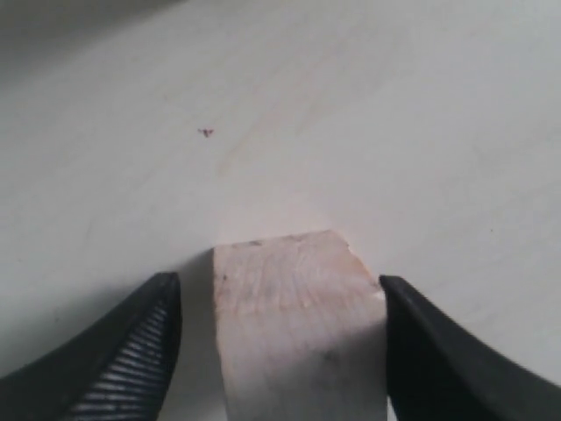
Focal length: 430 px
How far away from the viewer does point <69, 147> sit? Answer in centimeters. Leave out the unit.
11.7
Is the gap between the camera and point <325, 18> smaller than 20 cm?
Yes.
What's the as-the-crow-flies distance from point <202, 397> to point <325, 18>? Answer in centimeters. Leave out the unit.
12.4
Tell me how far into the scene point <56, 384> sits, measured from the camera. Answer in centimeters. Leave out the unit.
6.6
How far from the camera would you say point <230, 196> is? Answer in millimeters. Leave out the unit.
127
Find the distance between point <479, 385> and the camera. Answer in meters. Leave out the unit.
0.069
